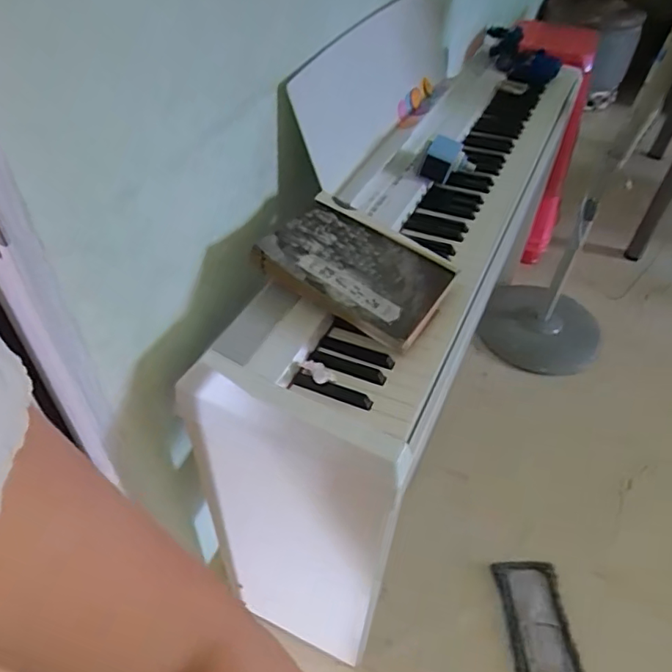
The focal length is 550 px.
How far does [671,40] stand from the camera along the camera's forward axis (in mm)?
1032

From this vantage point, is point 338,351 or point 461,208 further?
point 461,208

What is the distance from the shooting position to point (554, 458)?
1405mm

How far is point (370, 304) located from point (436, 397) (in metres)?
0.140

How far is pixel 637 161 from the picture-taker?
2.505 metres

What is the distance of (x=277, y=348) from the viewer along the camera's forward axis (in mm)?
669

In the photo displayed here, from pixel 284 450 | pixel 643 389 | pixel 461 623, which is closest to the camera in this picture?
pixel 284 450

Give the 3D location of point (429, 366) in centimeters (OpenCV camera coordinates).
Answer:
(11.0, 3.6, 65.3)

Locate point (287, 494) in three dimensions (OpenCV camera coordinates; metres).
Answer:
(-0.056, 0.186, 0.648)

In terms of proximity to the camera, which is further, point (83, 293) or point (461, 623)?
point (461, 623)

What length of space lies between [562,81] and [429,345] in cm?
78.2

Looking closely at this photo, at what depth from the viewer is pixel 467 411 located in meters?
1.469

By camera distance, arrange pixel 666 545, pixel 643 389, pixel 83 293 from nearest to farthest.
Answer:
pixel 83 293
pixel 666 545
pixel 643 389

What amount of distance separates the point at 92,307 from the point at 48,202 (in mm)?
122

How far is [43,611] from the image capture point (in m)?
0.248

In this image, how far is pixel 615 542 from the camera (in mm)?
1278

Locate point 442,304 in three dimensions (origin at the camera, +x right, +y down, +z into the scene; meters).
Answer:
(0.140, -0.042, 0.732)

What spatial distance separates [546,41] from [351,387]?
1184mm

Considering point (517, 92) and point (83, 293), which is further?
point (517, 92)

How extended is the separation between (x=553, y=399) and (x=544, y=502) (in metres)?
0.315

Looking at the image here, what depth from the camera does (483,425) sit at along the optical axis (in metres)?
1.450

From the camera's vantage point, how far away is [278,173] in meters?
0.766

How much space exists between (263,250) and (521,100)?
0.818m
